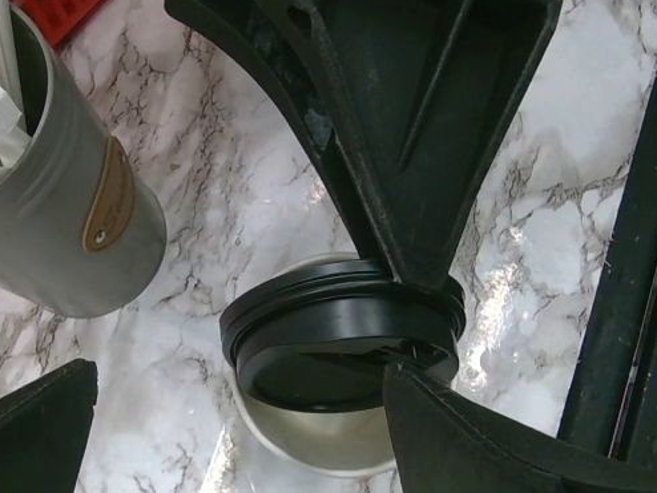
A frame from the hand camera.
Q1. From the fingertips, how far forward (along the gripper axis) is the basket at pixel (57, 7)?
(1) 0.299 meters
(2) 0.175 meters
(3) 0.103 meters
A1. 1

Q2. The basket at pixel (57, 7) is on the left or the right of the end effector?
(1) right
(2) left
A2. 2

